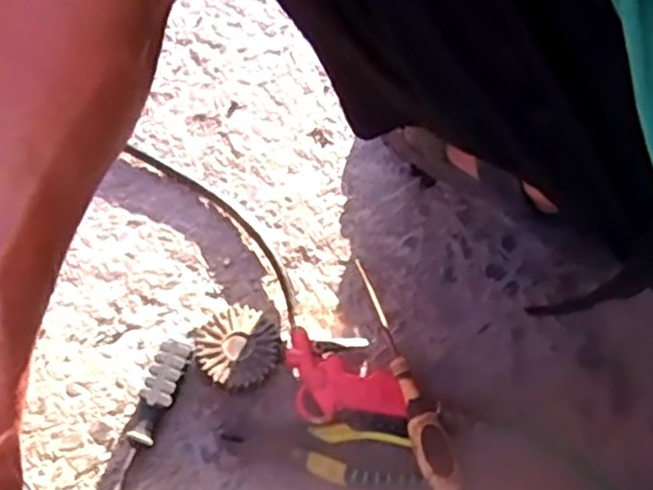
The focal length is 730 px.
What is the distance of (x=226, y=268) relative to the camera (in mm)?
660

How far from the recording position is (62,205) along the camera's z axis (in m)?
0.352

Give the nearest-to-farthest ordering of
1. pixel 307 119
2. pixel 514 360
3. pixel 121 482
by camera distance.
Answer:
pixel 121 482 → pixel 514 360 → pixel 307 119

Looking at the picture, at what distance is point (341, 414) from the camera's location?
59.6 cm

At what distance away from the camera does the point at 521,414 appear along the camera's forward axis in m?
0.625

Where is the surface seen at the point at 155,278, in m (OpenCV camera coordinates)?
(-0.155, 0.030, 0.653)

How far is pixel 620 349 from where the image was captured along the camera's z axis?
2.122ft

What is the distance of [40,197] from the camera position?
33.7 cm

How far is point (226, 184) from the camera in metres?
0.691

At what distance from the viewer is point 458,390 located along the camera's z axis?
2.013 ft

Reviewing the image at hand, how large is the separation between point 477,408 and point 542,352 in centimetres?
8.4

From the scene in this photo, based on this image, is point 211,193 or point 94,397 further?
point 211,193

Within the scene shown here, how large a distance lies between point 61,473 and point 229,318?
0.615 feet

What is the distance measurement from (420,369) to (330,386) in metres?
0.081

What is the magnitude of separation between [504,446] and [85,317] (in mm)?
382

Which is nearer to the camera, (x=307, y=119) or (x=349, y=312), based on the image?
(x=349, y=312)

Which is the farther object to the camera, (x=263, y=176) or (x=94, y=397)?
(x=263, y=176)

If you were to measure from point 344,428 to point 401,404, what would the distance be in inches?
2.05

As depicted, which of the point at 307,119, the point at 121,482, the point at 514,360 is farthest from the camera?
the point at 307,119

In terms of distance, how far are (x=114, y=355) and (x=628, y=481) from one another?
1.510ft

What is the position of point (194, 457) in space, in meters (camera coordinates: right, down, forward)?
(-0.111, 0.178, 0.596)

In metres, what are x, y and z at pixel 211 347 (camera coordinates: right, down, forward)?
(-0.096, 0.085, 0.599)

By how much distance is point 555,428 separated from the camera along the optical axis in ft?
2.062
